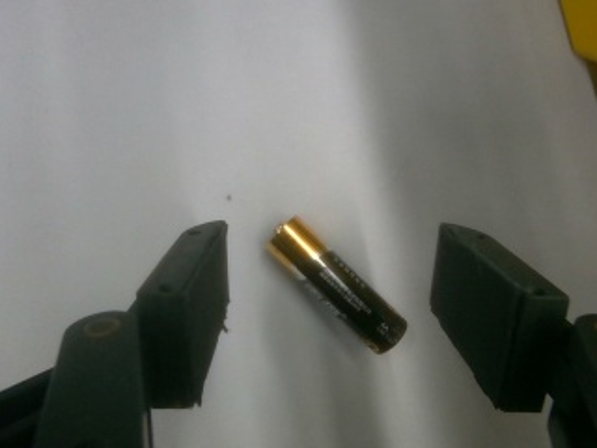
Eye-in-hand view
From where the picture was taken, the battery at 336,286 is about 12.2 cm away.
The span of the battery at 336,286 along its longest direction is 4.9 cm.
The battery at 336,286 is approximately 1.4 cm in width.
